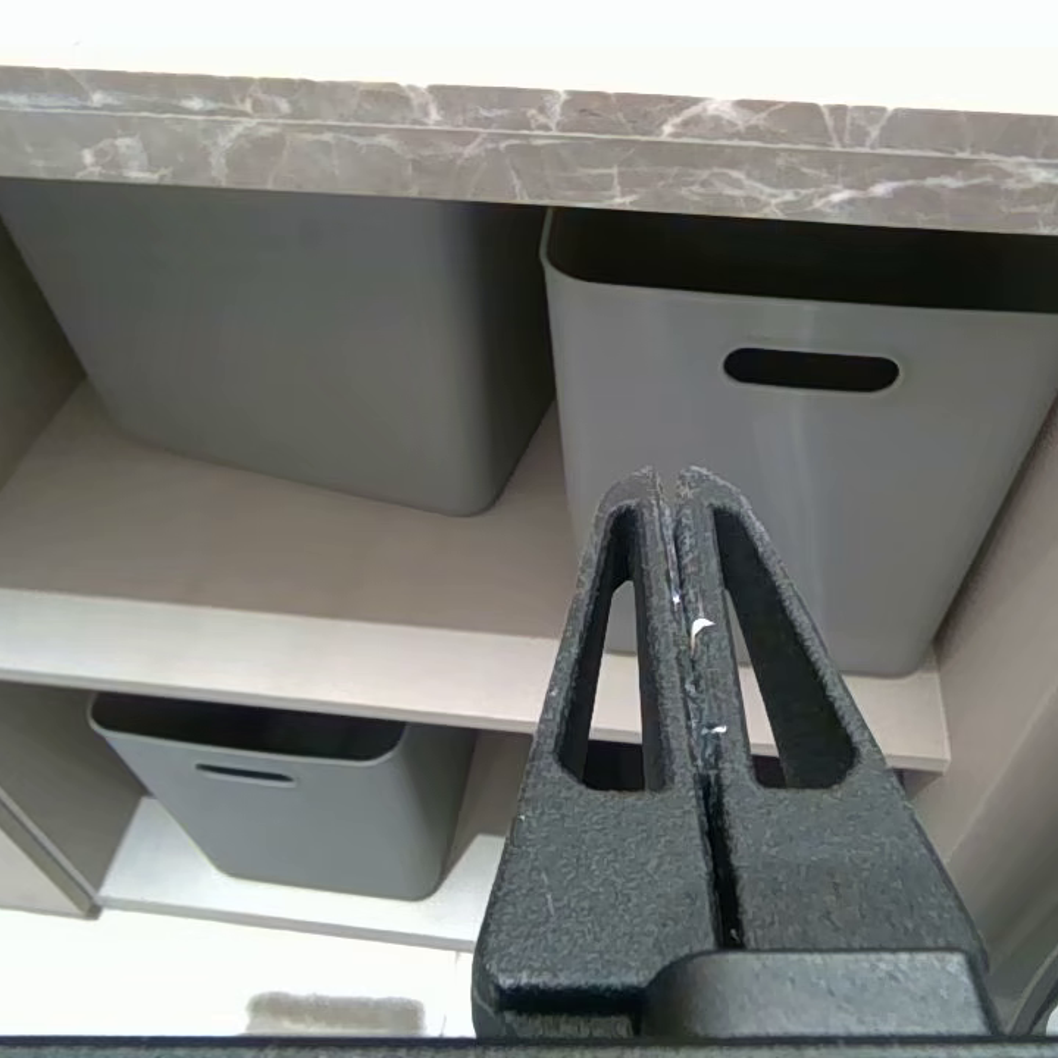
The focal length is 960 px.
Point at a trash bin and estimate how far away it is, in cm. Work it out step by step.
Position in the image: (826, 362)
Opposite edges: (562, 432), (1021, 459)
Apparent span = √((1021 - 562)² + (459 - 432)²) = 460 px
True span ≈ 23.3 cm
Depth = focal length · true span / apparent span = 960 · 23.3 / 460 = 48.6 cm
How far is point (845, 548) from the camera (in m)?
0.54
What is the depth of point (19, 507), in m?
0.75
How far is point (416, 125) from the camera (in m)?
0.29
